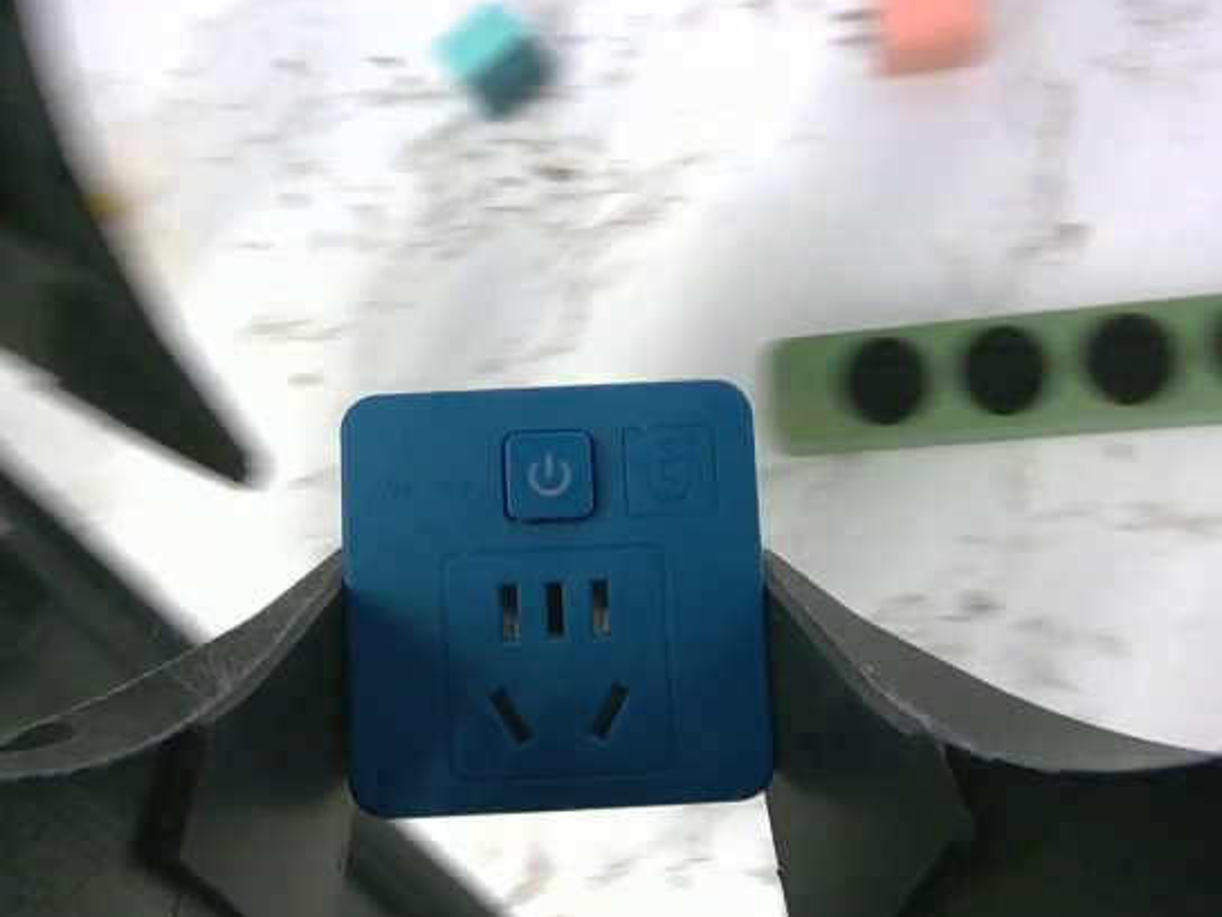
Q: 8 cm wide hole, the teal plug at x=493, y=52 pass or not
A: yep
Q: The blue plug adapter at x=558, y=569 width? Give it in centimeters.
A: roughly 5.8 cm
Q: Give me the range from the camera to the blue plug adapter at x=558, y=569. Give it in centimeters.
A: About 12.2 cm.
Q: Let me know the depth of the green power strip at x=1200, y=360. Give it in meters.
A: Depth: 0.328 m.
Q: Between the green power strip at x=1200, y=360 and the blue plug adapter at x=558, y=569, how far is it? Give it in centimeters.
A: Estimated: 31.9 cm.
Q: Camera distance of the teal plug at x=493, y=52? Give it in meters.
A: The camera is 0.435 m from the teal plug at x=493, y=52.
